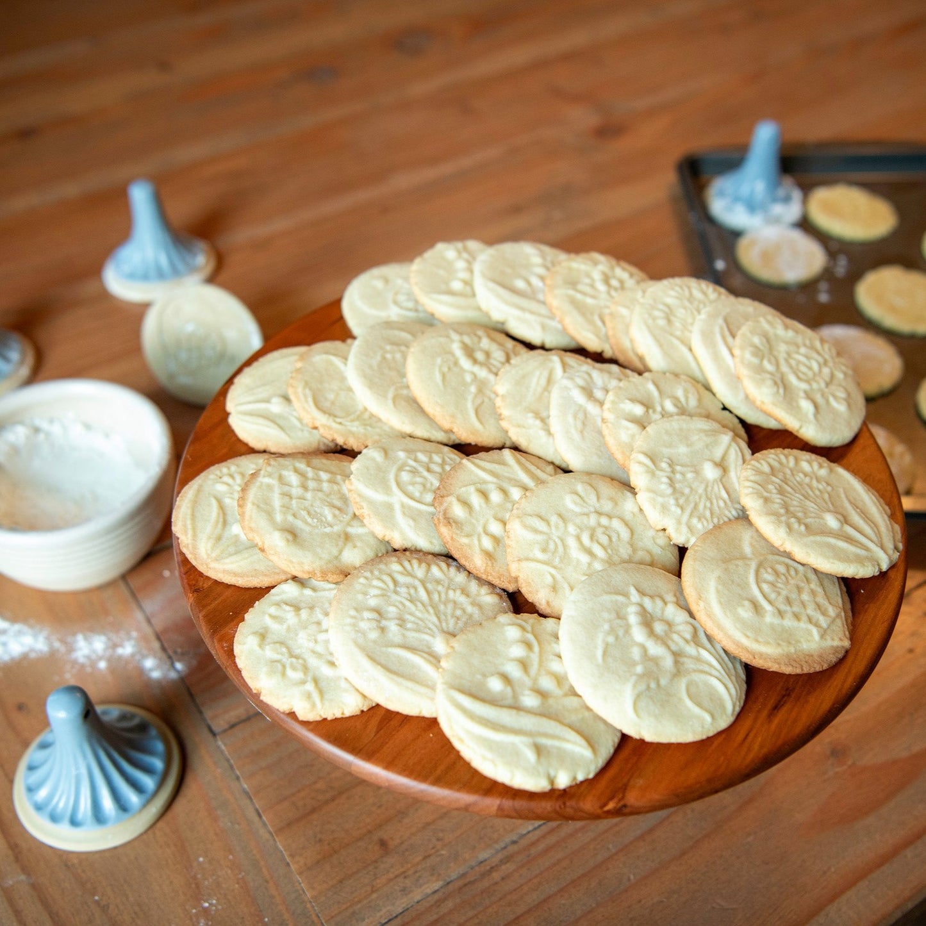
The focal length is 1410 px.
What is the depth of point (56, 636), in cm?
69.2
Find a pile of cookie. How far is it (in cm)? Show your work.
Pixel: (534, 518)
Endpoints: (173, 518), (873, 496)
Span in pixels = √((873 - 173)² + (518 - 496)²) = 700 px
Actual span ≈ 28.3 cm
Depth = focal length · actual span / span in pixels = 1410 · 28.3 / 700 = 57.0 cm
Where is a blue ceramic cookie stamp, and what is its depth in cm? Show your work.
Pixel: (95, 774)
Endpoints: (20, 820), (168, 730)
Span in pixels = √((168 - 20)² + (820 - 730)²) = 173 px
Actual span ≈ 7.6 cm
Depth = focal length · actual span / span in pixels = 1410 · 7.6 / 173 = 61.9 cm
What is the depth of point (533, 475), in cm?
58.3
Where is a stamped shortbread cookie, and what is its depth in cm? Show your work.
Pixel: (648, 659)
Endpoints: (578, 588), (722, 728)
Span in pixels = √((722 - 578)² + (728 - 588)²) = 201 px
Actual span ≈ 7.5 cm
Depth = focal length · actual span / span in pixels = 1410 · 7.5 / 201 = 52.6 cm
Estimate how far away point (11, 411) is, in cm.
70.8
